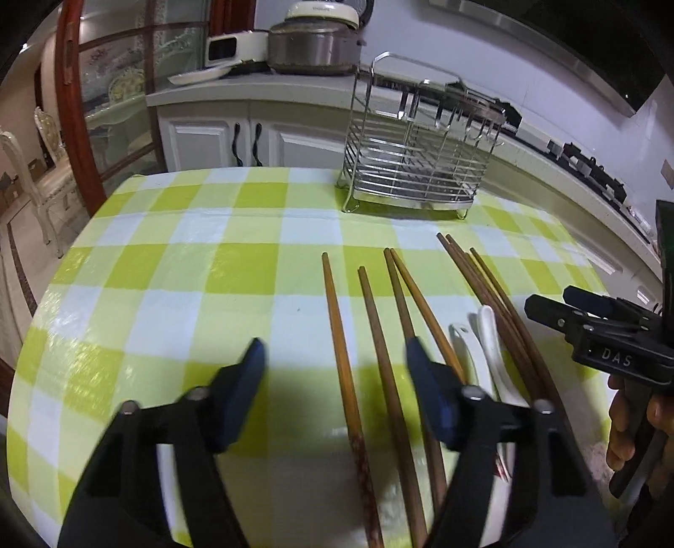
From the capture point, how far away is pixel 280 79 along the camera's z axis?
46.4 cm

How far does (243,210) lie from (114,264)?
0.493 feet

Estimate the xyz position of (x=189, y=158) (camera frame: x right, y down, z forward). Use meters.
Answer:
(-0.451, -0.366, 0.644)

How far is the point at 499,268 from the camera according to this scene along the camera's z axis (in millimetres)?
246

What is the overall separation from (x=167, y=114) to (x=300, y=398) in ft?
2.761

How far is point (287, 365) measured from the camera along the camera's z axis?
0.508 ft

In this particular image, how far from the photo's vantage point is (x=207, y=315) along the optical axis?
0.558 ft

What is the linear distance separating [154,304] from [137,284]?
3.4 centimetres

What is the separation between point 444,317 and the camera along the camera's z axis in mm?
194

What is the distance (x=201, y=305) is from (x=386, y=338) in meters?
0.137

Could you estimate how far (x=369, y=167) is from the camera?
9.17 inches

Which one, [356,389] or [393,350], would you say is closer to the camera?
[356,389]

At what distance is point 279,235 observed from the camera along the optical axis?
0.773ft

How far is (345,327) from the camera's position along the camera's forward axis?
17.9 centimetres

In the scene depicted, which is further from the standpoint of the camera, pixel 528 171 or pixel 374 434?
pixel 528 171

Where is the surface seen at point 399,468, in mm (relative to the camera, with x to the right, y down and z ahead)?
(36, 109, 116)

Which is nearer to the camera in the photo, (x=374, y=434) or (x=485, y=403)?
(x=485, y=403)

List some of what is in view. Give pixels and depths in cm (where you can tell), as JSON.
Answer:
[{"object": "wire utensil rack", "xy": [413, 169]}, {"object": "rice cooker", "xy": [314, 42]}, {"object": "green-checked table", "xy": [169, 295], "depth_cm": 17.5}, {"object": "chair", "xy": [22, 170]}]
